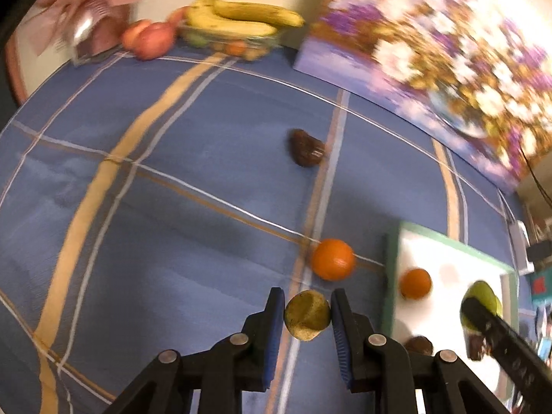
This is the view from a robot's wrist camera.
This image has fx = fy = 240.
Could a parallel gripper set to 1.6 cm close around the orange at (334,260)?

nope

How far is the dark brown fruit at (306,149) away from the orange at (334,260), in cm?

approx. 11.9 cm

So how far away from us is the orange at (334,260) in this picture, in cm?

approx. 18.5 cm

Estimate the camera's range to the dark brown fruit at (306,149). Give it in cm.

approx. 23.2 cm

